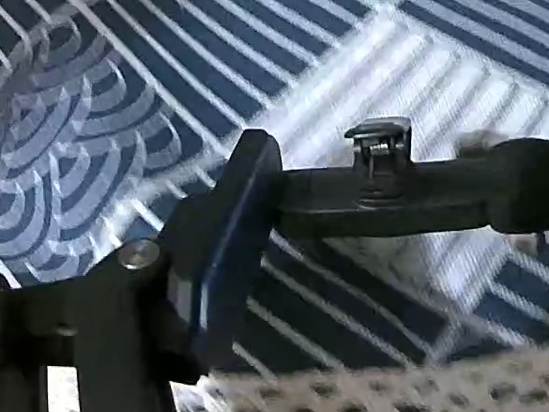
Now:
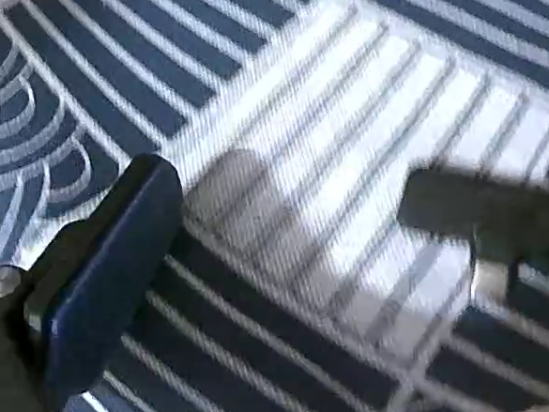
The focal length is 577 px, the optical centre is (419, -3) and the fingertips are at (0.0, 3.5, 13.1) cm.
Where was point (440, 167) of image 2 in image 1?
[480, 152]
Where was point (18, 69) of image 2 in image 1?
[105, 54]
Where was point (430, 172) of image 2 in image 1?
[471, 155]
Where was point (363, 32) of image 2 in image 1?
[412, 44]
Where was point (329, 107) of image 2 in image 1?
[386, 101]
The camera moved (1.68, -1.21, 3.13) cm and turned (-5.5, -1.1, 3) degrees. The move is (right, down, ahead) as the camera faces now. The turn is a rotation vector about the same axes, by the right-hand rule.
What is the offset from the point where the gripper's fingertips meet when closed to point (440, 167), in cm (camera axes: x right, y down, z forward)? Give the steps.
Match in image 1: (480, 152)
Lens distortion: small
Corrected for the turn = (480, 152) rotated by (5.5, 1.1, -3) degrees = (496, 91)
Disparity in y = 91 - 167 = -76 px
Pixels from centre = 91 - (-3) = 94 px
Depth = (focal length × move down - pixels from centre × move ahead) / disparity = (577 × (-1.21) - 94 × 3.13) / (-76) = (-698.17 - 294.22) / (-76) = -992.39 / (-76) = 13.1 cm
Right of the camera = (x - centre x) × depth / focal length = (440 - 419) × 13.1 / 577 = 0.5 cm
Down from the camera = (y - centre y) × depth / focal length = (167 - (-3)) × 13.1 / 577 = 3.9 cm
Offset = (right, down, depth) - fingertips = (0.5, 3.9, 13.1) - (0.0, 3.5, 13.1) = (0.5, 0.4, 0.0) cm
Would the fingertips close on that exact spot? yes
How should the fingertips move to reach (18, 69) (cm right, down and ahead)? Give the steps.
Match in image 1: (105, 54)
Lens distortion: too large to triangulate
Depth by eye ≈ 13.3 cm
Right of the camera ≈ -11.3 cm
Down from the camera ≈ 2.1 cm
Offset = (right, down, depth) - fingertips = (-11.3, 2.1, 13.3) - (0.0, 3.5, 13.1) = (-11.3, -1.4, 0.2) cm
Would the fingertips close on that exact spot? no
